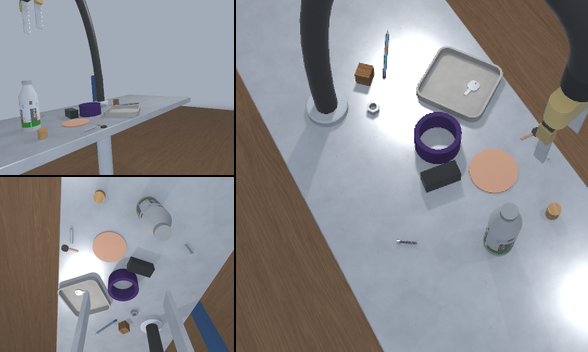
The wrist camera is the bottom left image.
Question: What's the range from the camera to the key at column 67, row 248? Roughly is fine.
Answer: Looks like 19 in.

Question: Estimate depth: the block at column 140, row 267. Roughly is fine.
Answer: Approximately 19 in.

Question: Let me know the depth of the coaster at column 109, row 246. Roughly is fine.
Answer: About 19 in from the camera.

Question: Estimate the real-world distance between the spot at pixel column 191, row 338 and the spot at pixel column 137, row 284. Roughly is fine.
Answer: It comes to 88 in.

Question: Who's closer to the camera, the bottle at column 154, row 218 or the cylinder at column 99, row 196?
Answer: The bottle is closest.

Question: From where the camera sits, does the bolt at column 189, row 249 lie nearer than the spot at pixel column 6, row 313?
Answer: Yes.

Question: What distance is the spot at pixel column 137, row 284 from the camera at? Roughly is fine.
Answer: 20 in.

